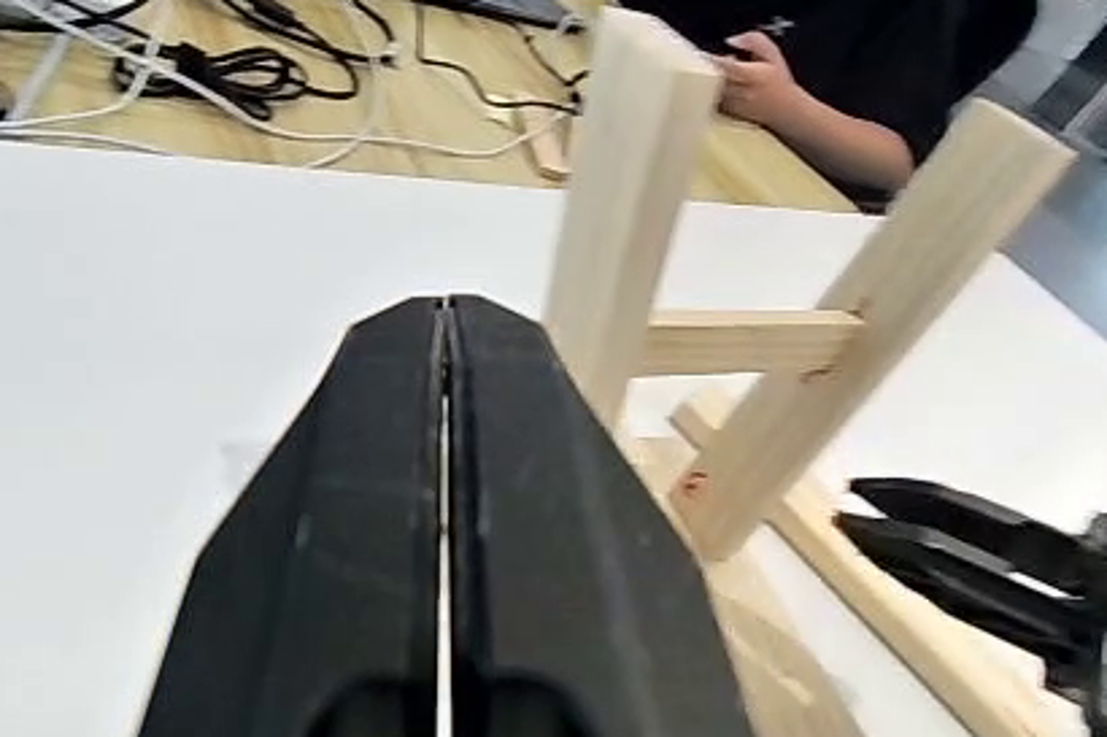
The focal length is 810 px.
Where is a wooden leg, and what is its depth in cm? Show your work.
Position in the image: (635, 133)
Opposite edges: (564, 209), (670, 229)
Size in pixels = sqrt((670 - 564)**2 + (229 - 209)**2) = 108 px
True size ~ 3.0 cm
Distance = focal length * true size / size in pixels = 810 * 3.0 / 108 = 22.5 cm
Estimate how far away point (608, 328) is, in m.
0.230
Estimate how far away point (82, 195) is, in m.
0.425
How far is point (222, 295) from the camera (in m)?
0.412
